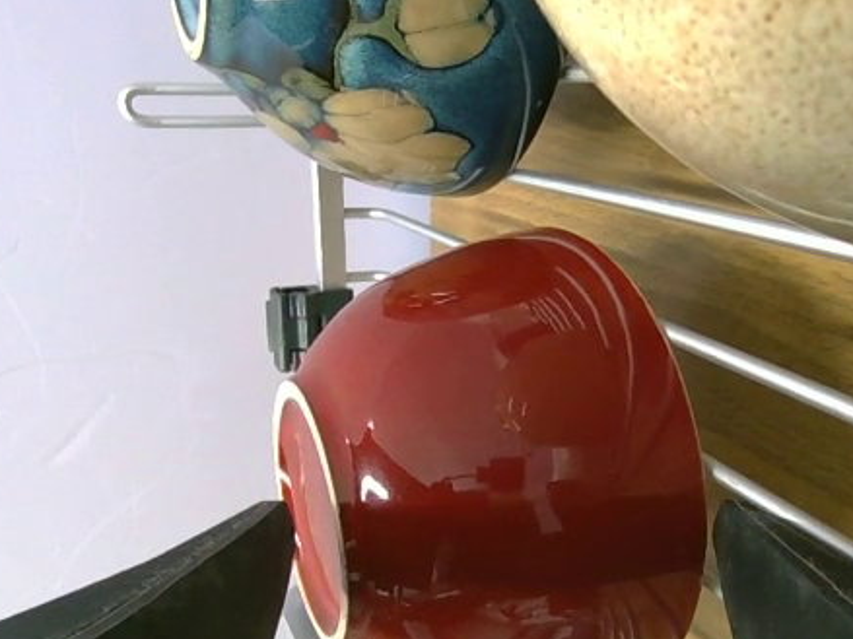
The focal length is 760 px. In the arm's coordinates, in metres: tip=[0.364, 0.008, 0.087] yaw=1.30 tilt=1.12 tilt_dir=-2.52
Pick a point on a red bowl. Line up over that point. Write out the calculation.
Red bowl: at (488, 461)
Spot straight below the gripper: (502, 522)
Gap right in the image ≈ 0.014 m
Gap up in the image ≈ 0.017 m
Image right, in the arm's axes = (cos(yaw), sin(yaw)) = (cos(1.30), sin(1.30)) = (0.267, 0.964)
Image up, in the arm's axes = (-sin(yaw), cos(yaw)) = (-0.964, 0.267)
Move = gap right × image right + gap up × image up = 0.014 × (0.267, 0.964) + 0.017 × (-0.964, 0.267) = (-0.013, 0.018) m
Goal = tip + move = (0.364, 0.008) + (-0.013, 0.018) = (0.351, 0.026) m
Distance to move = √((-0.013)² + 0.018²) = 0.022 m
Already lined up (within 0.02 m)? 0.022 ≥ 0.02, so no
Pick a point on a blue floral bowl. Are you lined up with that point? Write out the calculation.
Blue floral bowl: at (407, 67)
Spot straight below the gripper: (502, 522)
Gap right in the image ≈ -0.039 m
Gap up in the image ≈ 0.088 m
Image right, in the arm's axes = (cos(yaw), sin(yaw)) = (cos(1.30), sin(1.30)) = (0.267, 0.964)
Image up, in the arm's axes = (-sin(yaw), cos(yaw)) = (-0.964, 0.267)
Move = gap right × image right + gap up × image up = -0.039 × (0.267, 0.964) + 0.088 × (-0.964, 0.267) = (-0.095, -0.014) m
Goal = tip + move = (0.364, 0.008) + (-0.095, -0.014) = (0.269, -0.006) m
Distance to move = √((-0.095)² + (-0.014)²) = 0.096 m
Lined up (within 0.02 m)? 0.096 ≥ 0.02, so no
